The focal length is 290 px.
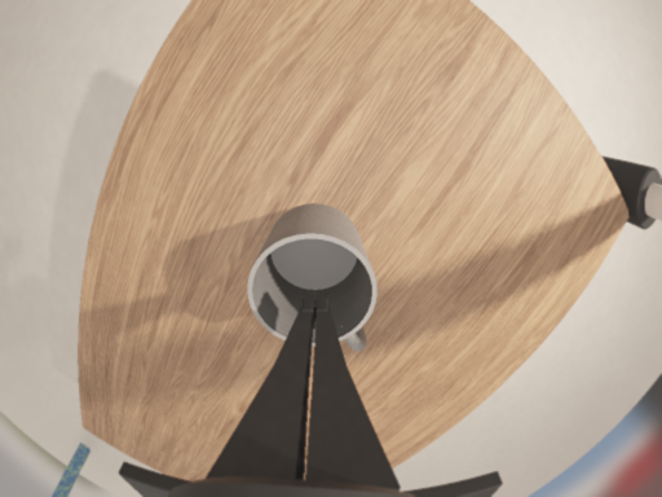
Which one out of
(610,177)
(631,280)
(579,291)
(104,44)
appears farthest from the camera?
(631,280)

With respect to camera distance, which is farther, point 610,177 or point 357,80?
point 610,177

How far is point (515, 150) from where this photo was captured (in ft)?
0.74

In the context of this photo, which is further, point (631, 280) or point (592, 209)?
point (631, 280)

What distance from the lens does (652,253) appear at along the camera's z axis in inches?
39.48

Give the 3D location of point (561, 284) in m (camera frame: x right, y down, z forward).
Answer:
(0.284, 0.044, 0.280)

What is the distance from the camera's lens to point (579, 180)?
0.768 ft

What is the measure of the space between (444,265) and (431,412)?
0.23 meters

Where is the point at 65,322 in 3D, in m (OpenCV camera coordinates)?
(-1.346, 0.377, 1.015)

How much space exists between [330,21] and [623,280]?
1897 mm

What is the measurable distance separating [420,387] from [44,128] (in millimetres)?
1458

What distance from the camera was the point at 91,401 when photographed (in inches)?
13.46

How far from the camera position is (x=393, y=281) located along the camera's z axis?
0.27 meters

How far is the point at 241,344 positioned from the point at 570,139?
0.41 meters

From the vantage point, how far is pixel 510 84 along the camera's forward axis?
20.2 cm

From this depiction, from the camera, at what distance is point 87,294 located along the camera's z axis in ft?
0.86

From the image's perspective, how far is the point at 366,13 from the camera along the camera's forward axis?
18.1 cm
